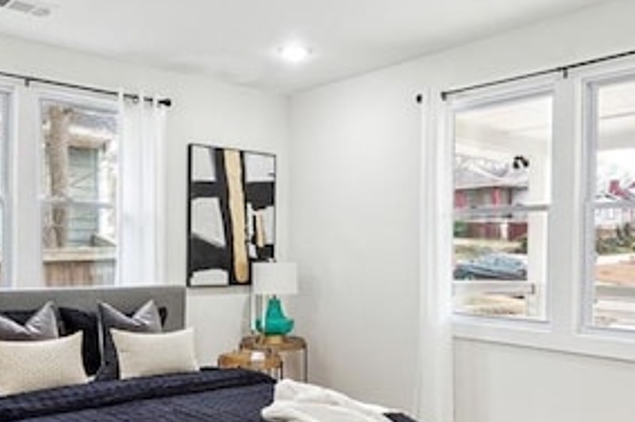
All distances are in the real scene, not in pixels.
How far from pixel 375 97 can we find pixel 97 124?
1984 mm

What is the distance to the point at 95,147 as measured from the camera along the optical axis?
4626 millimetres

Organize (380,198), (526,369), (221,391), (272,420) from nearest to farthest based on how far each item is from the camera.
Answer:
(272,420), (221,391), (526,369), (380,198)

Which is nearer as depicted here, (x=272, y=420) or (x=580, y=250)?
(x=272, y=420)

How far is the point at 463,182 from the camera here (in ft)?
14.6

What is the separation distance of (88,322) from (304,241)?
6.70 feet

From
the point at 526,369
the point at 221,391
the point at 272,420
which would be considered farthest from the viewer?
the point at 526,369

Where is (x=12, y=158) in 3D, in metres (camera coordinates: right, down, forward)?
(-1.92, -0.32, 4.18)

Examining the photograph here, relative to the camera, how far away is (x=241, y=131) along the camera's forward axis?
5.28m

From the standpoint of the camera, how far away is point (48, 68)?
434cm

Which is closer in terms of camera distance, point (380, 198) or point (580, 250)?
point (580, 250)

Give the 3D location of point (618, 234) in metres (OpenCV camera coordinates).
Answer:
(1.66, 0.14, 3.68)

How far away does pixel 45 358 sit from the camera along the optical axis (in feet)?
10.9

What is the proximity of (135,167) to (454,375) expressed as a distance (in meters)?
2.56

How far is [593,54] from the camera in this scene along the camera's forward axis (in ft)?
12.1

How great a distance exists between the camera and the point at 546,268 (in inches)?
154

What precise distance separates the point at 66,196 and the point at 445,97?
8.53 feet

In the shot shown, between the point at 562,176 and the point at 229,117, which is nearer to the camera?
the point at 562,176

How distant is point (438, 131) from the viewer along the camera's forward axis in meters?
4.36

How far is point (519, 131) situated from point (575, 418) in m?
1.76

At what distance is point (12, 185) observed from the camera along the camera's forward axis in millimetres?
4169

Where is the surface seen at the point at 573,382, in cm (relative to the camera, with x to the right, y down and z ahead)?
(143, 97, 369)

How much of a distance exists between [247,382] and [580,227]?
2042 millimetres
